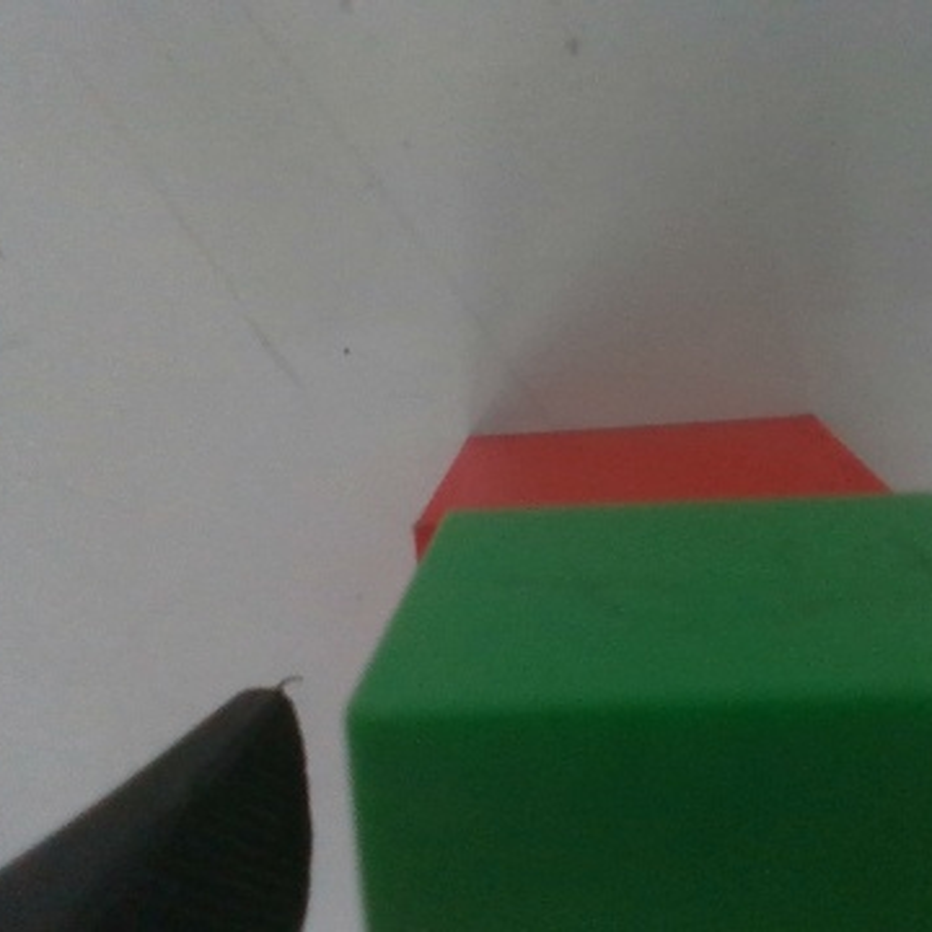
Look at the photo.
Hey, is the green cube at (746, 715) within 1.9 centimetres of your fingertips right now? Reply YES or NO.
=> NO
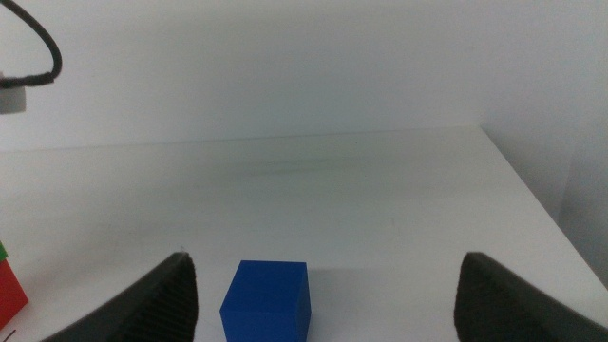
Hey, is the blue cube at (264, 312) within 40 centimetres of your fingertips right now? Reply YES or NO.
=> YES
